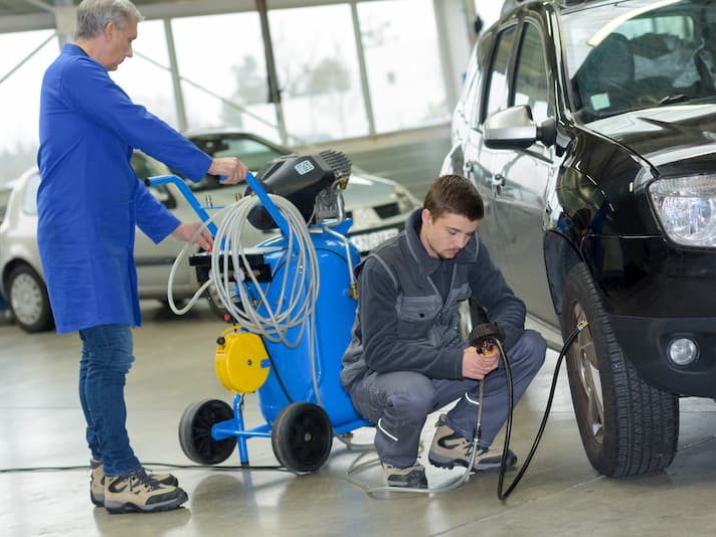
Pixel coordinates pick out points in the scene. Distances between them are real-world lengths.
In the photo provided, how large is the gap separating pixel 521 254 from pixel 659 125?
1.10 m

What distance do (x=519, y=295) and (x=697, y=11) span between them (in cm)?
127

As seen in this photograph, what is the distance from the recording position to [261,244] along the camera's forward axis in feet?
14.7

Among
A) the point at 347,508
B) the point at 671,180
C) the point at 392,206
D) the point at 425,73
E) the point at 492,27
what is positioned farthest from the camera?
the point at 425,73

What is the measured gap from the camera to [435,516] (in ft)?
11.8

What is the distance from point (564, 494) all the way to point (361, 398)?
79cm

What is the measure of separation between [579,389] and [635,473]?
1.07ft

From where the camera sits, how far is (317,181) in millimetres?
4344

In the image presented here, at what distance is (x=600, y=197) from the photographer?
3.40 m

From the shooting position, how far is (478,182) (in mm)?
4971

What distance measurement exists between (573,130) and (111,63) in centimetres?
161

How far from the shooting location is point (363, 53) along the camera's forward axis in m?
16.9

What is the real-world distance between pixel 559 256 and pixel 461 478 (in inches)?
31.5

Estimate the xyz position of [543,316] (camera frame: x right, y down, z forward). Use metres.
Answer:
(0.70, 0.18, 4.49)

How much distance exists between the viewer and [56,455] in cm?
527

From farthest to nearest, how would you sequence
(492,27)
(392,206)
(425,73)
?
(425,73) > (392,206) > (492,27)

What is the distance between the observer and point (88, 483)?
4655mm

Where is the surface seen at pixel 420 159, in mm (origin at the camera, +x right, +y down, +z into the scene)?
(890, -1545, 16857)

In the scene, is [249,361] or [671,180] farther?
[249,361]

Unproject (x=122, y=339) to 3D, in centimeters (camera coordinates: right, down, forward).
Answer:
(-82, 25, 412)

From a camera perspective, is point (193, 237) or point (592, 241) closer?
point (592, 241)

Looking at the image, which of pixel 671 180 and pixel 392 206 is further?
pixel 392 206

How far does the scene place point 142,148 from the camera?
402cm
